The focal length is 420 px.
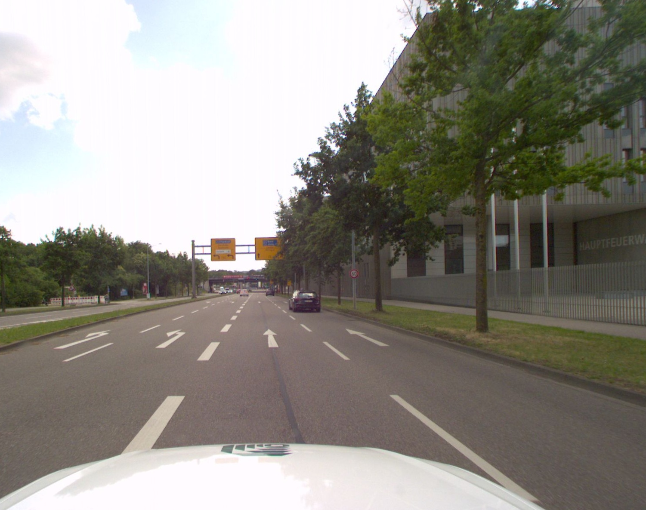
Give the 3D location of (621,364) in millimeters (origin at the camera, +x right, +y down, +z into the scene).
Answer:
(5123, 1945, 8294)

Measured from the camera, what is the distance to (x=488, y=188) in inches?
624

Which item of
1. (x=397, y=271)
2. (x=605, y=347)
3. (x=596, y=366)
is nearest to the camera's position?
(x=596, y=366)

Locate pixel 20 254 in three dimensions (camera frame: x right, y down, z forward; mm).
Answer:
(-24901, -113, 30553)

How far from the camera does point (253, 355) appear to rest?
9.06 metres

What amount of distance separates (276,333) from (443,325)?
6206 millimetres

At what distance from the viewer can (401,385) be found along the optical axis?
260 inches

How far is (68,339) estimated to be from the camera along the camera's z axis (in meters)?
11.4

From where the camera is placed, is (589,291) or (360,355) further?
(589,291)

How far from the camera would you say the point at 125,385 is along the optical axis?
233 inches

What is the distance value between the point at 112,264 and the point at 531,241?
46380 millimetres

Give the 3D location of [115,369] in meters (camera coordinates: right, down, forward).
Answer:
(-3.98, 2.14, 7.27)

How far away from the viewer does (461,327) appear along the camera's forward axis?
50.3 feet

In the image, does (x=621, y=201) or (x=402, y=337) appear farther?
(x=621, y=201)

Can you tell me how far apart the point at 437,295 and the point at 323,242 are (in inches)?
361

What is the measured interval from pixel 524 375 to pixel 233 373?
16.2 ft

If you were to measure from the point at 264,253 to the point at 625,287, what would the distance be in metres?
41.8

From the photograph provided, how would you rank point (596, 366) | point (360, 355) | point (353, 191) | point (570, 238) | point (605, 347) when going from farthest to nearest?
point (570, 238)
point (353, 191)
point (605, 347)
point (360, 355)
point (596, 366)

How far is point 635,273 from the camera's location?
1660cm

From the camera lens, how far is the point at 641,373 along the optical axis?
7.09 meters

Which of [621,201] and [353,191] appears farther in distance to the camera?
[621,201]

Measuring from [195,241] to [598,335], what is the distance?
4691 cm

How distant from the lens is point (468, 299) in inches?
1095
